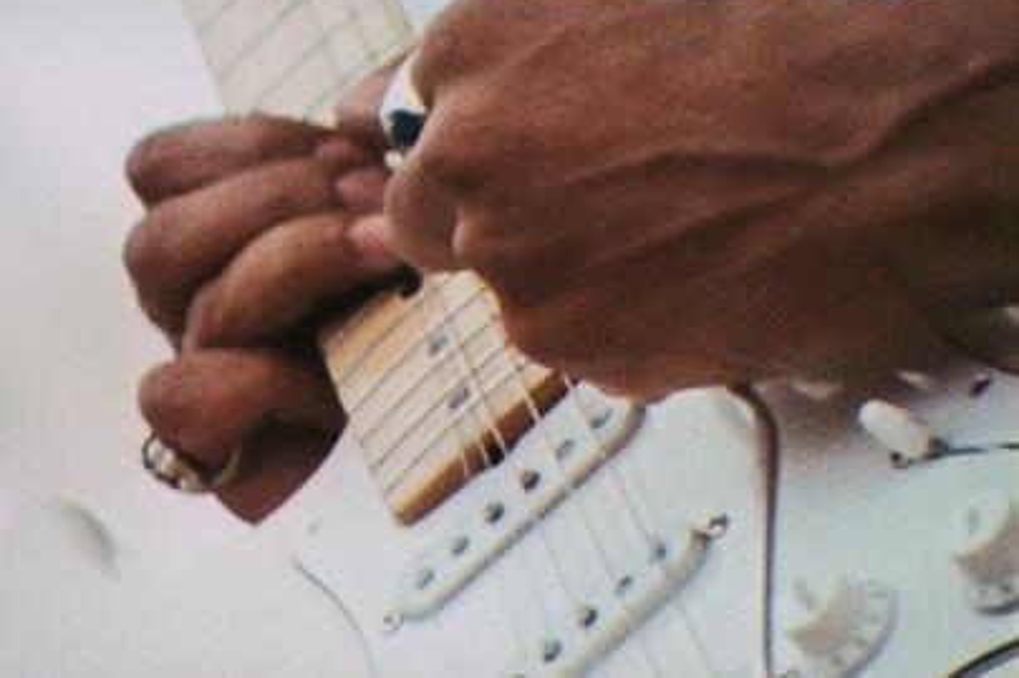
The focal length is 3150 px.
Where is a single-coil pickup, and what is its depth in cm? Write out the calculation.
Pixel: (515, 500)
Endpoints: (389, 621), (626, 402)
Size in the image = √((626 - 389)² + (621 - 402)²) = 323 px
Actual size ≈ 7.5 cm
Depth = focal length · actual size / size in the image = 3150 · 7.5 / 323 = 73.1 cm
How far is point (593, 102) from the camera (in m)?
0.632
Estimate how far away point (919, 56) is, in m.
0.621
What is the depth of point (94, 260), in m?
1.055
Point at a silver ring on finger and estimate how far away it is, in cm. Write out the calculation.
Pixel: (185, 467)
Endpoints: (142, 459), (233, 477)
Size in the image = √((233 - 142)² + (477 - 459)²) = 93 px
Actual size ≈ 2.4 cm
Depth = focal length · actual size / size in the image = 3150 · 2.4 / 93 = 81.3 cm
